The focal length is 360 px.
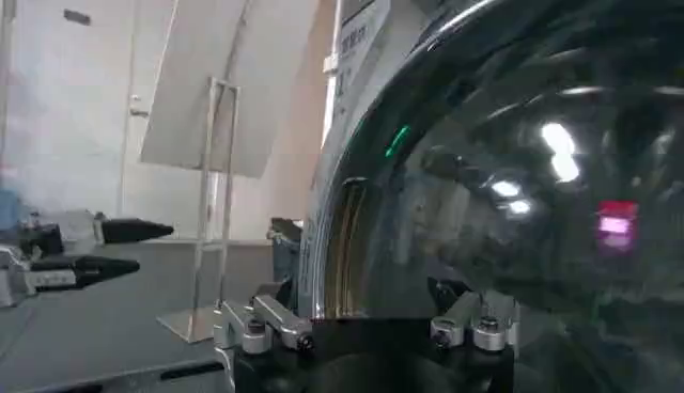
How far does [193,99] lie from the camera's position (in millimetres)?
1382

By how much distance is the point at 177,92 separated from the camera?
132.5cm

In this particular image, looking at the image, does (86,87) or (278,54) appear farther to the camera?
(86,87)

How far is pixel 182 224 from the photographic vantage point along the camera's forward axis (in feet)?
9.61

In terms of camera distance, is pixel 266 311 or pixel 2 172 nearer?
pixel 266 311

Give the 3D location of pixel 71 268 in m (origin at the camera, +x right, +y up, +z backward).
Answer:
(-0.202, -0.048, -0.257)

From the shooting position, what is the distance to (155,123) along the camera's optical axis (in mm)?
1300

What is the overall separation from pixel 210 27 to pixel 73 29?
203.5 cm

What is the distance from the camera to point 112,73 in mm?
2690

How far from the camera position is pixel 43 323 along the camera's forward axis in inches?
49.33

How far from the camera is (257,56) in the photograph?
4.978ft

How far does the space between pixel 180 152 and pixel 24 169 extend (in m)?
1.84

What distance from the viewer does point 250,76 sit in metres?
1.53

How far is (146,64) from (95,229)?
3.06 metres

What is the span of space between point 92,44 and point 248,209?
67.09 inches

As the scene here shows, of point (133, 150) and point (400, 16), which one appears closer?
point (400, 16)

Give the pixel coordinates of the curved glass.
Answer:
[513, 160]

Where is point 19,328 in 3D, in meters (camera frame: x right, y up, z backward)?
(-1.114, -0.426, -1.198)
